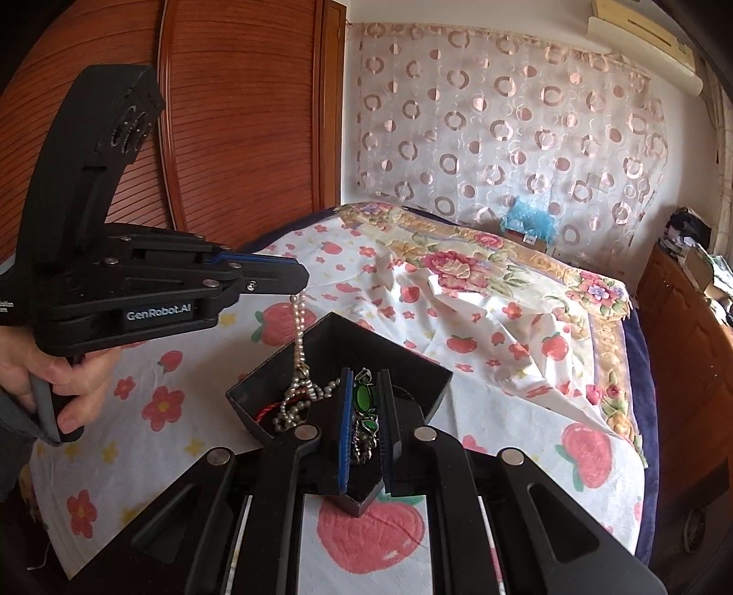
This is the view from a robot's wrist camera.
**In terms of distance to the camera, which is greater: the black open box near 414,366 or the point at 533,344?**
point at 533,344

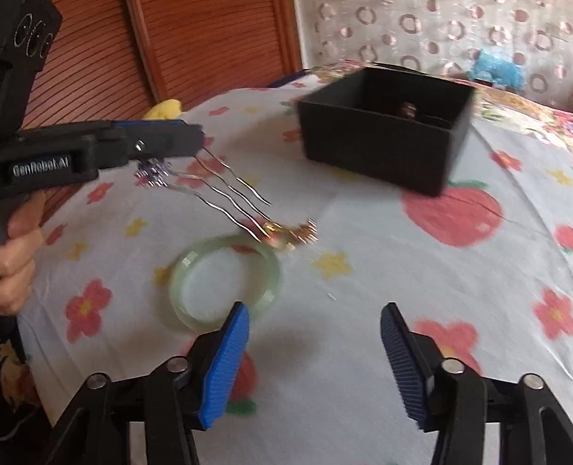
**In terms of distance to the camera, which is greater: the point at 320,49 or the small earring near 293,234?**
point at 320,49

